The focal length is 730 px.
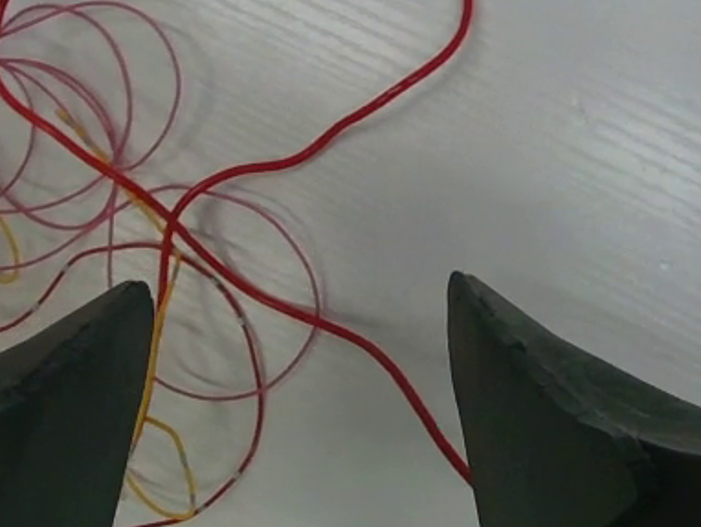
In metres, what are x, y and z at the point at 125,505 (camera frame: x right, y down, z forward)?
(-0.073, 0.078, 0.237)

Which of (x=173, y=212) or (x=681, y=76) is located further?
(x=173, y=212)

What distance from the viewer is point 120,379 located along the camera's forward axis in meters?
0.12

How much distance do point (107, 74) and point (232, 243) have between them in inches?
2.54

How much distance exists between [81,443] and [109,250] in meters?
0.13

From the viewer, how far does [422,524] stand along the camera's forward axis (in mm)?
218

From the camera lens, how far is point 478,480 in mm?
127

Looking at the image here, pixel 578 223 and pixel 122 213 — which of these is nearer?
pixel 578 223

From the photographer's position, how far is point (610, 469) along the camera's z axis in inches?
2.68

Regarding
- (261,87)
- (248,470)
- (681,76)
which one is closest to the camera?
(681,76)

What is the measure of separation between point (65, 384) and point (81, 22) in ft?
0.50

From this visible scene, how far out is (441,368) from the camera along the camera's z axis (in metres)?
0.21

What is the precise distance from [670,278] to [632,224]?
0.056ft

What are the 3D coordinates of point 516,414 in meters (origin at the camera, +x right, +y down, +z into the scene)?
(0.022, 0.020, 0.099)

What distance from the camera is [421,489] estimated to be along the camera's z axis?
21.6 cm

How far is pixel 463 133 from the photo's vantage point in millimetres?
196

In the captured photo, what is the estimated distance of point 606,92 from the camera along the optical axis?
7.37 inches

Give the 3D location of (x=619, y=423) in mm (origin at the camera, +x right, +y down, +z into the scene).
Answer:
(27, 16, 76)

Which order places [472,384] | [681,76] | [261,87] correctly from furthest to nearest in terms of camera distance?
[261,87] → [681,76] → [472,384]

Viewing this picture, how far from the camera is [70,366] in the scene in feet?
0.33

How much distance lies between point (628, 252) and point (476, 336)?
0.289 feet

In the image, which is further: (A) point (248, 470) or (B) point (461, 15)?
(A) point (248, 470)

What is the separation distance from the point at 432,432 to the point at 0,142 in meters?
0.16
